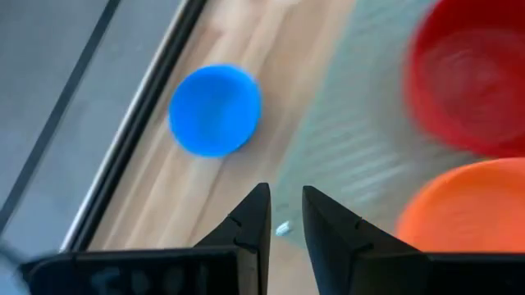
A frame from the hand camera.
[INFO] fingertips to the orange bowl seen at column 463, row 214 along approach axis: 1.6 inches
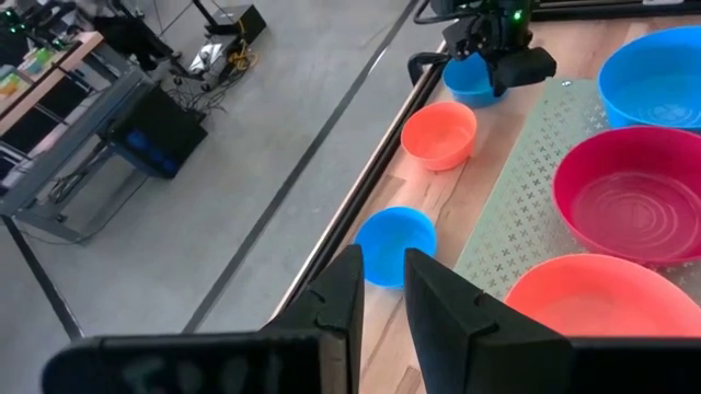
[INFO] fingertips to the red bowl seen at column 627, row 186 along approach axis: 7.5 inches
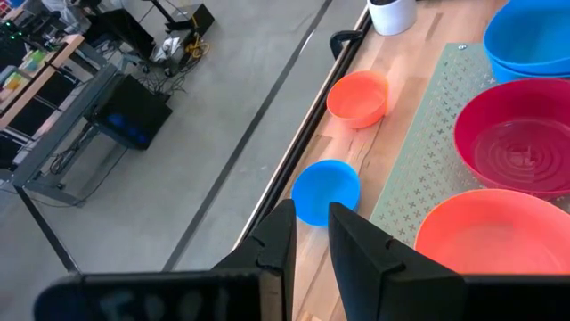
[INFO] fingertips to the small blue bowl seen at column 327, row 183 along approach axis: 15.1 inches
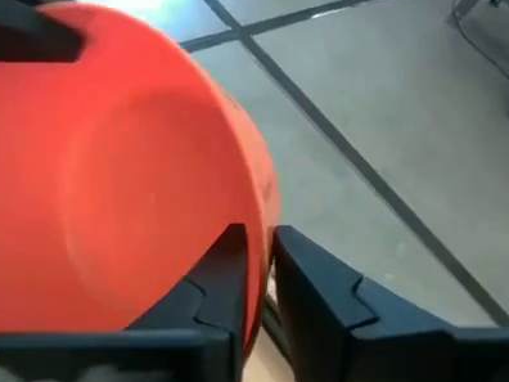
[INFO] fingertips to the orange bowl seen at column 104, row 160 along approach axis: 1.5 inches
